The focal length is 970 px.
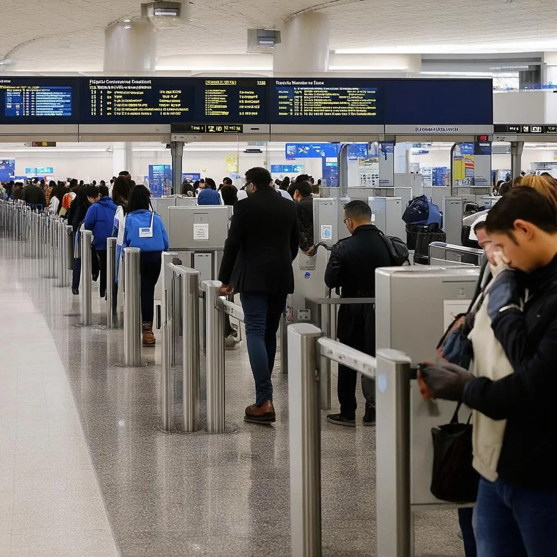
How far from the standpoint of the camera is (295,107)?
14672 millimetres

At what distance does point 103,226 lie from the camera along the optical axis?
11.5m

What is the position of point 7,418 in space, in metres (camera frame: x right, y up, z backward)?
(-1.76, -0.91, -6.28)

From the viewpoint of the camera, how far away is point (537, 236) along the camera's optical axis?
2.27 m

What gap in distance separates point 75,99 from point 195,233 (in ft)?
17.9

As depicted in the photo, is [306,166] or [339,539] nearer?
[339,539]

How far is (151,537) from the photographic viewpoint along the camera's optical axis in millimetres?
4066

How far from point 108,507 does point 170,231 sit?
5.64 metres

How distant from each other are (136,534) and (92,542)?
0.65 feet

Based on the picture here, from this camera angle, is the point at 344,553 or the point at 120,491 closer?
the point at 344,553

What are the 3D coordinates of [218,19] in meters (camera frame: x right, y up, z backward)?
(-1.26, 5.50, -20.53)

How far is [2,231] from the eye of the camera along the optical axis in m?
29.1

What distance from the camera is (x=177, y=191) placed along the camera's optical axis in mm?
14273

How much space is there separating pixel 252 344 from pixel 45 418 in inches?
57.5

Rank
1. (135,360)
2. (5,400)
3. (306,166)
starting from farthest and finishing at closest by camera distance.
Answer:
(306,166) > (135,360) > (5,400)

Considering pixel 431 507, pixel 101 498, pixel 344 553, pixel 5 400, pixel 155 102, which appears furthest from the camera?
pixel 155 102

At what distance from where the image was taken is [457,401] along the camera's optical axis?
2.33 meters

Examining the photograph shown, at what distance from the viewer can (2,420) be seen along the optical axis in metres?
6.24

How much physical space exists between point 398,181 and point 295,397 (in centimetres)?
1639

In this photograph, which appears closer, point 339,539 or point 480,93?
point 339,539

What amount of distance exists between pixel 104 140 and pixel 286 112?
2858mm

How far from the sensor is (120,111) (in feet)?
47.4

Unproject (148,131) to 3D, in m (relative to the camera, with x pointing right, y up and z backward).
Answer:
(-1.93, 2.18, -14.38)
